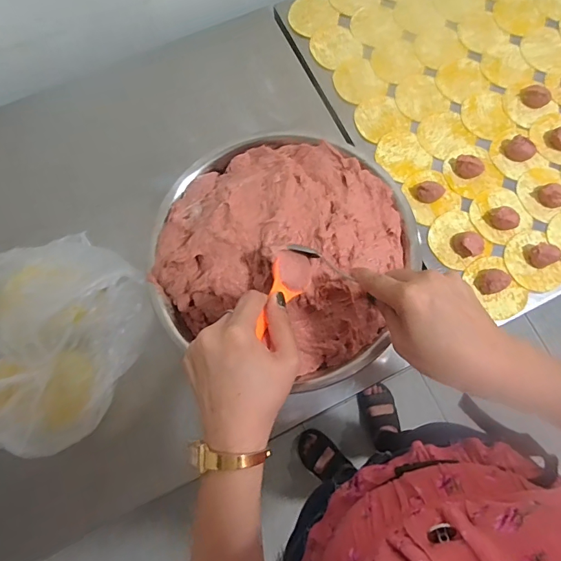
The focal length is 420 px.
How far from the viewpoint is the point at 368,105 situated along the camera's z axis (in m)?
0.61

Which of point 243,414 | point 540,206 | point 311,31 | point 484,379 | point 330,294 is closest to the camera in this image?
point 484,379

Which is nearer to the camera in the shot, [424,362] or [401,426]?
[424,362]

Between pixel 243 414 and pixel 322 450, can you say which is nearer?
pixel 243 414

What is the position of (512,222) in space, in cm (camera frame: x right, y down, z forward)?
(31.3, -7.8, 53.6)

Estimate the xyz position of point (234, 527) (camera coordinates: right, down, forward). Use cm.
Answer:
(-3.0, 17.1, 30.3)

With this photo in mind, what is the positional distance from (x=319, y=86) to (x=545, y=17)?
389 millimetres

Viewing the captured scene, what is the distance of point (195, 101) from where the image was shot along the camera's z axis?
678 millimetres

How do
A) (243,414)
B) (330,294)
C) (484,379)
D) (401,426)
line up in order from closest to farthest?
(484,379), (243,414), (330,294), (401,426)

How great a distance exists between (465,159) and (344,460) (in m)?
0.90

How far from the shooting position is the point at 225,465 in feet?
1.01

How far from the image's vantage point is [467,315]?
0.28 meters

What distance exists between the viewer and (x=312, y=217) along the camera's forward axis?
0.41 m

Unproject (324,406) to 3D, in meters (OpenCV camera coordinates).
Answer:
(0.056, 0.155, 0.524)

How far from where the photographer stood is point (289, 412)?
0.52 meters

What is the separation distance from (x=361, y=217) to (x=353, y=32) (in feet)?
1.28

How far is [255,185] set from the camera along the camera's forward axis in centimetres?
43.0

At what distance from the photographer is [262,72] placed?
2.171 feet

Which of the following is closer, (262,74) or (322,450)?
(262,74)

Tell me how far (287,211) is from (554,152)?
434mm

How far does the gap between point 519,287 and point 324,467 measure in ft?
2.74

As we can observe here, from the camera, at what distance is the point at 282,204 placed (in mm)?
410
